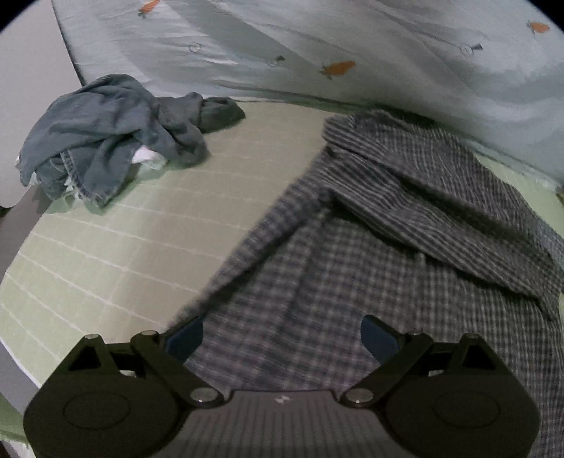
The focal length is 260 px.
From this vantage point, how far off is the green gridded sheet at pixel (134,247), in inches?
11.6 inches

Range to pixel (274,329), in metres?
0.224 metres

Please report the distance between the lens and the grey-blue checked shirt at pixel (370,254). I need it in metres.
0.279 metres

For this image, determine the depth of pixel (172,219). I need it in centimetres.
32.0 centimetres

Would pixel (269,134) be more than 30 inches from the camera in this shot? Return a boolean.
False

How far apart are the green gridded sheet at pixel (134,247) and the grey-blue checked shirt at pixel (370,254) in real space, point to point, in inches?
11.3 inches

